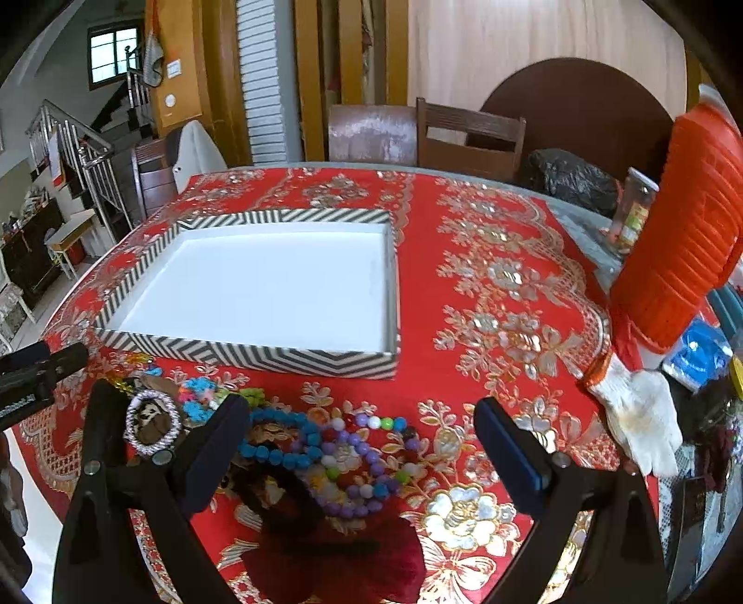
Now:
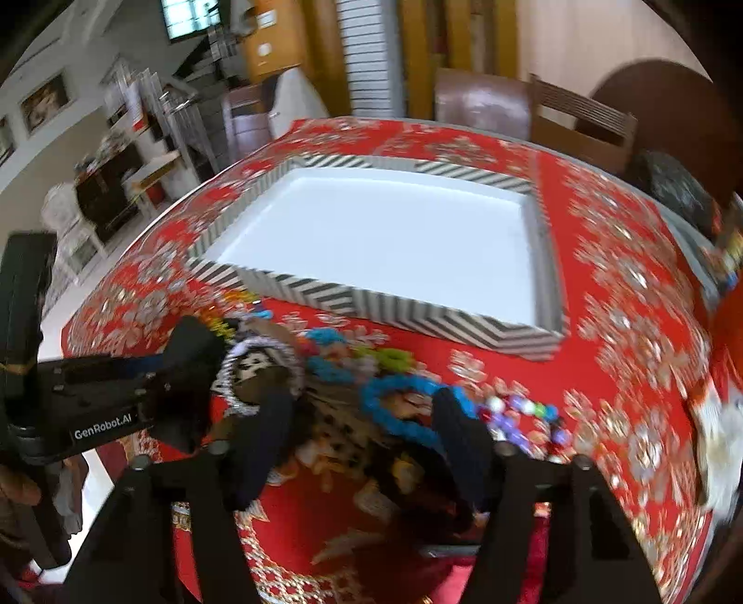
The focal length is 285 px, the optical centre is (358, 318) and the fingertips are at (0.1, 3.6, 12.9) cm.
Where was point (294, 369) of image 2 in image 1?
[172, 413]
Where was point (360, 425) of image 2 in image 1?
[227, 453]
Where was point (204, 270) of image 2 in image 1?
[108, 337]
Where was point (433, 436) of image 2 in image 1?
[281, 456]
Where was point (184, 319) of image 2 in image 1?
[98, 381]
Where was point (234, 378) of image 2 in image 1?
[138, 426]
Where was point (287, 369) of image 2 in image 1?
[168, 414]
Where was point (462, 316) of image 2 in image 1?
[294, 352]
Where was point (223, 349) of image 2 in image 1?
[126, 403]
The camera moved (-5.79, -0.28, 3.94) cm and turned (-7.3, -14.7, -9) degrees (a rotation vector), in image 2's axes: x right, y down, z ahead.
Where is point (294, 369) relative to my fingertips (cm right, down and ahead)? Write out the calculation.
Match in image 1: (172, 413)
Lens distortion: too large to triangulate
Depth ≈ 16.7 cm
Right of the camera ≈ -3.9 cm
Down from the camera ≈ 3.1 cm
From the fingertips = (right, down, depth) - fingertips = (-3.9, 3.1, 16.7) - (0.1, 3.6, 12.9) = (-4.0, -0.5, 3.8) cm
Is that point where the fingertips would close? no
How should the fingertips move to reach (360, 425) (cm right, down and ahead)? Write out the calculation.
Match in image 1: (227, 453)
Lens distortion: too large to triangulate
Depth ≈ 14.8 cm
Right of the camera ≈ 0.1 cm
Down from the camera ≈ 5.9 cm
From the fingertips = (right, down, depth) - fingertips = (0.1, 5.9, 14.8) - (0.1, 3.6, 12.9) = (0.0, 2.3, 1.9) cm
Is that point where the fingertips would close? no
